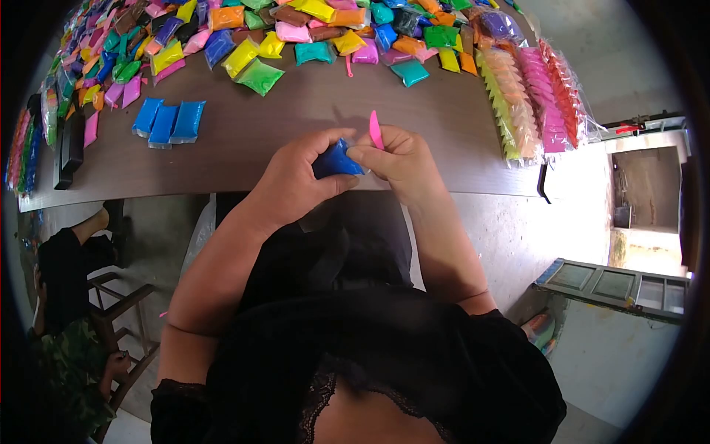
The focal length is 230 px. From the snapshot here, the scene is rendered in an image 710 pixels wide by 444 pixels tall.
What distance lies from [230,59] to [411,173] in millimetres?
335

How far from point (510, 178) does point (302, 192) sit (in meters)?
0.464

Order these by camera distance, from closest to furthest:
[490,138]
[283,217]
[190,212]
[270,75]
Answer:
1. [283,217]
2. [270,75]
3. [490,138]
4. [190,212]

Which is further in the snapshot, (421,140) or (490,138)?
(490,138)

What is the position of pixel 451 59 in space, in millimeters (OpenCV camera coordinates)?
(212, -329, 364)

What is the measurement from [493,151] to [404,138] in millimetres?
308

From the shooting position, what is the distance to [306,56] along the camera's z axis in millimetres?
299

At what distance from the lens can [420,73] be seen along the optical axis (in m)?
0.351

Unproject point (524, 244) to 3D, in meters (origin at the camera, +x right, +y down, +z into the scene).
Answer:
(1.290, 0.223, 1.328)

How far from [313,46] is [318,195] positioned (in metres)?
0.271

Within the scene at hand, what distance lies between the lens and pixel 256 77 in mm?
284

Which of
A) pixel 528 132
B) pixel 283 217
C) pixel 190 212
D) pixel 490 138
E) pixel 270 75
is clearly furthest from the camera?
pixel 190 212

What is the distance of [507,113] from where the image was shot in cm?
37.7

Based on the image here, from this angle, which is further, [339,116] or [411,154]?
[339,116]

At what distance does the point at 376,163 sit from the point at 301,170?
79mm

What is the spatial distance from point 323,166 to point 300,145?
41 millimetres

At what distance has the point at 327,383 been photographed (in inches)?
5.53

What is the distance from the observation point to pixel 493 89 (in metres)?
0.389

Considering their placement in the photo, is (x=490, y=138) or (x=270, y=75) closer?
(x=270, y=75)

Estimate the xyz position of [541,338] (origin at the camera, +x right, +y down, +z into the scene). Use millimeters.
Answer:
(1600, 1040, 1185)

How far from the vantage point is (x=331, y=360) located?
0.527 ft

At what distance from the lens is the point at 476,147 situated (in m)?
0.394

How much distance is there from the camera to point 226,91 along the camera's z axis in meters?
0.286
